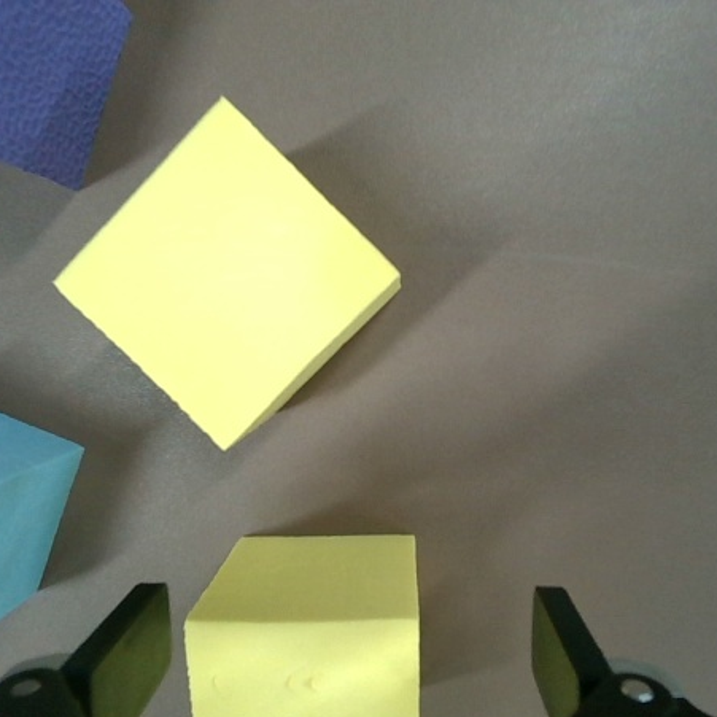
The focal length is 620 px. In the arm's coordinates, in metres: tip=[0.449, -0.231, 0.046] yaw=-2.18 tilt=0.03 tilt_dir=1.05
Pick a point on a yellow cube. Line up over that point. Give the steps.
Yellow cube: pixel (304, 652)
Going straight down, the gripper lands at: (351, 621)
Gap right in the image ≈ -0.012 m
Gap up in the image ≈ -0.005 m
Image right, in the arm's axes = (cos(yaw), sin(yaw)) = (cos(-2.18), sin(-2.18)) = (-0.572, -0.820)
Image up, in the arm's axes = (-sin(yaw), cos(yaw)) = (0.820, -0.572)
Move = gap right × image right + gap up × image up = -0.012 × (-0.572, -0.820) + (-0.005) × (0.820, -0.572) = (0.003, 0.013) m
Target = tip + move = (0.449, -0.231) + (0.003, 0.013) = (0.452, -0.218) m
Distance to move = √(0.003² + 0.013²) = 0.013 m
Lined up before moving (within 0.02 m)? 0.013 < 0.02, so yes
